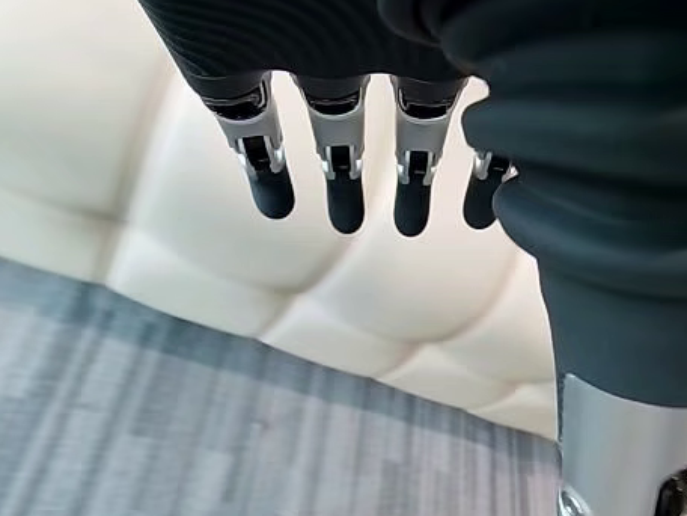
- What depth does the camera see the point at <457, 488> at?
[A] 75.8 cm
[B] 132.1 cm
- [A]
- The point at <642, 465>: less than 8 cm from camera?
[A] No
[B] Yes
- [B]
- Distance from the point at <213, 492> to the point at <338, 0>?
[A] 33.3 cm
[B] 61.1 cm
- [B]
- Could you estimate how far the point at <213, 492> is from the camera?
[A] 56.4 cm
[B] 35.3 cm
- [A]
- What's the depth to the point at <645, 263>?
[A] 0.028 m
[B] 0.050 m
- [B]
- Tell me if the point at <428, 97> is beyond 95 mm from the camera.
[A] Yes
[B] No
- [A]
